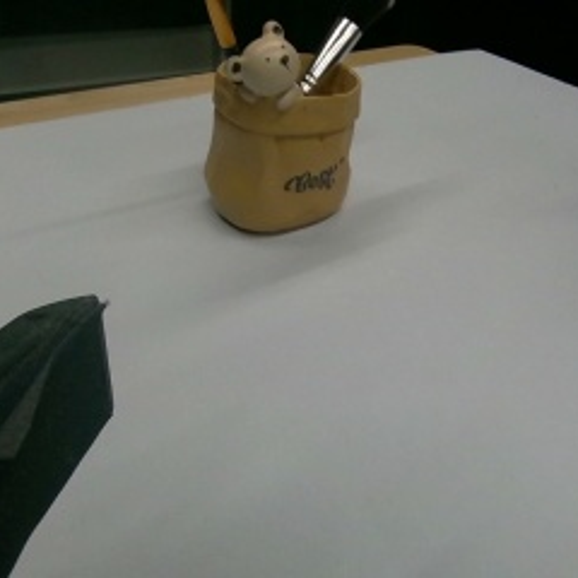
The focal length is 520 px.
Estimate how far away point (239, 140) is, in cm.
26.5
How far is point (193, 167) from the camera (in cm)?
34.6
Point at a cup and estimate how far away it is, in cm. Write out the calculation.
Position in the image: (280, 167)
Opposite edges: (210, 148), (348, 148)
Size in the image = 348 - 210 = 138 px
True size ≈ 7.4 cm
Distance = focal length × true size / size in the image = 520 × 7.4 / 138 = 27.9 cm
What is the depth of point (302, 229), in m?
0.303
